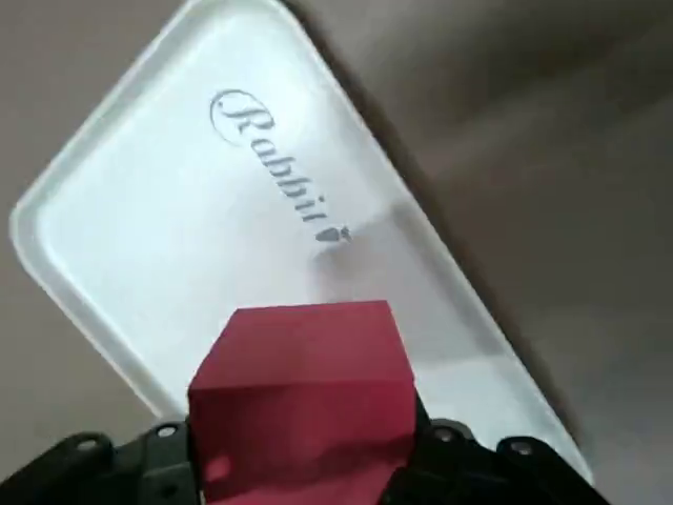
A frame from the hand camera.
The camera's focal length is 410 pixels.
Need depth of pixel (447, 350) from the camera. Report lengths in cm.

Maybe 20.4 cm.

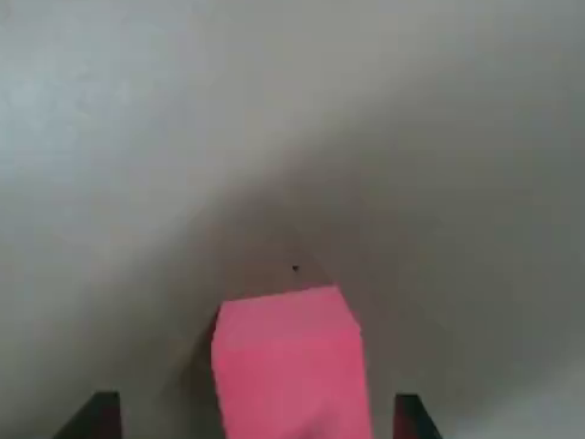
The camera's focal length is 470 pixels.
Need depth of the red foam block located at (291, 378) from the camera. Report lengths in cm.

Maybe 18.5 cm.

